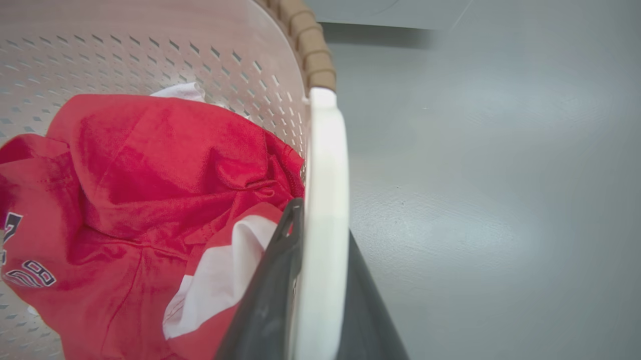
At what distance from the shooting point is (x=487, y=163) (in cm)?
20.8

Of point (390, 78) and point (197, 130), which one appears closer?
point (197, 130)

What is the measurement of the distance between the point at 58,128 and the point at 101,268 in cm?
8.4

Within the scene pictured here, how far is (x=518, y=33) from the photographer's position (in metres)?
0.220

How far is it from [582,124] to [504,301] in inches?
6.92

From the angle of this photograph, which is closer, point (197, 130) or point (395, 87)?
point (197, 130)

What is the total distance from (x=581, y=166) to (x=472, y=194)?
10.6cm

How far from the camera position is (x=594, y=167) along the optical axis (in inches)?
8.10

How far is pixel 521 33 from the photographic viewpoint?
22.0cm

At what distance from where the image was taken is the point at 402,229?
0.202 metres

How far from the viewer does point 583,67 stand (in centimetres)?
21.8

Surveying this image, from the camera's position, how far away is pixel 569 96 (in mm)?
215

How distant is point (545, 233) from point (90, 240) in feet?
1.091

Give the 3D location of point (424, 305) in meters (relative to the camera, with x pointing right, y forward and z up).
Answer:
(0.084, 0.194, -0.101)

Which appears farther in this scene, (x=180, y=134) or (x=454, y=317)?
(x=454, y=317)

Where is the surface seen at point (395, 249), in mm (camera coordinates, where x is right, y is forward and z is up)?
(62, 200, -57)

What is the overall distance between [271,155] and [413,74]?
147 millimetres

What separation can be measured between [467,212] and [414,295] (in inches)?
3.18

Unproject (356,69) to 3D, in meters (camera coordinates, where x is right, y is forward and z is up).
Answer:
(0.033, 0.215, 0.097)

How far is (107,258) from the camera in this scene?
14.2 cm

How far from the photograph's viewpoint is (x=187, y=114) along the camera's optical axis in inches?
5.45
